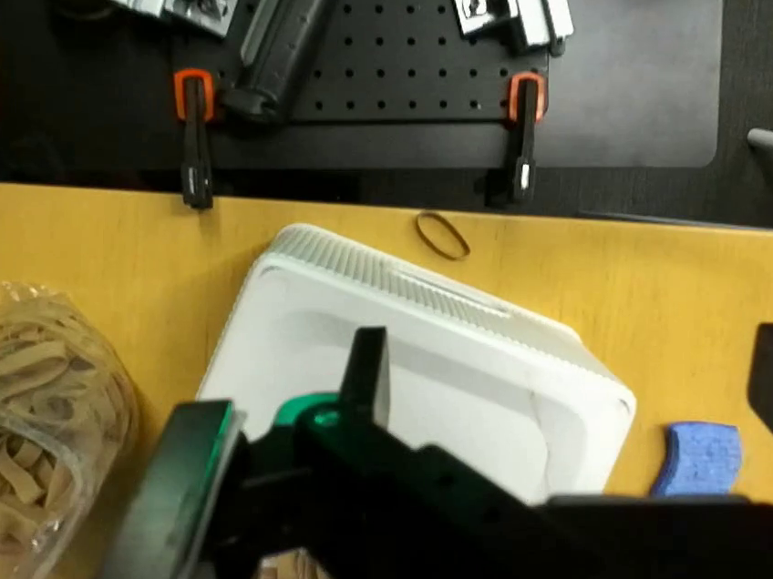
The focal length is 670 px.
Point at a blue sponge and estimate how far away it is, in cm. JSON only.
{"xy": [703, 445], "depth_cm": 59.3}
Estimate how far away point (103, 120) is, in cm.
55.8
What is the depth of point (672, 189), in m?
1.460
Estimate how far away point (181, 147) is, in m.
0.565
